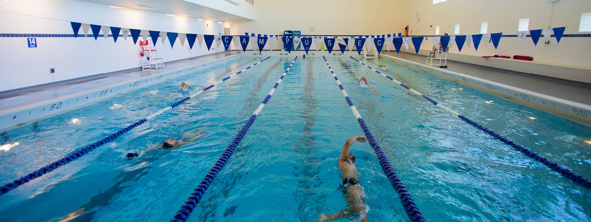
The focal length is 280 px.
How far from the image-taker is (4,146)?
3434 mm

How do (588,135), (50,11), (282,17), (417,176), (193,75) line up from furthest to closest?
1. (282,17)
2. (193,75)
3. (50,11)
4. (588,135)
5. (417,176)

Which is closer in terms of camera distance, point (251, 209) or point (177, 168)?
point (251, 209)

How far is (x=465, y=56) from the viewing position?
11.6 m

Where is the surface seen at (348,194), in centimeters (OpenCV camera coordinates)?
(46, 72, 247)

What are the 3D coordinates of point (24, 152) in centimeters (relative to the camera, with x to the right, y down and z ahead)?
(-312, 47, 327)

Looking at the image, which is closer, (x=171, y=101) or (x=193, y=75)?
(x=171, y=101)

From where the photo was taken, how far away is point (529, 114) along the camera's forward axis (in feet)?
15.5

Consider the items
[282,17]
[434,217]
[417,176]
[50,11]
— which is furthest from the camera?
[282,17]

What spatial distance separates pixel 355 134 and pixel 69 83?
6562 millimetres

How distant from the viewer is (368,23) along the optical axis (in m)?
20.4

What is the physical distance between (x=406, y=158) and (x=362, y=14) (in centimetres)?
1898

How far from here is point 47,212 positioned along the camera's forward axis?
2.26m

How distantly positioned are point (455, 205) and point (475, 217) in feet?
0.63

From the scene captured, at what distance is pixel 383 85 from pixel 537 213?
5515mm

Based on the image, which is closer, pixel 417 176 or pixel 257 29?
pixel 417 176

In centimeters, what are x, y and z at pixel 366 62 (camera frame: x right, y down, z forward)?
(343, -235, 1372)

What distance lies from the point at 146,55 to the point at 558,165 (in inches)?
426

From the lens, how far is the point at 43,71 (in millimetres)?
6312

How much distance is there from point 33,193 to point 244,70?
8.50 metres

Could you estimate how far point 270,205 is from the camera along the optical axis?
94.6 inches

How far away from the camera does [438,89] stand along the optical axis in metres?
6.98

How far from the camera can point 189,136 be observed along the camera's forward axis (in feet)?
12.6
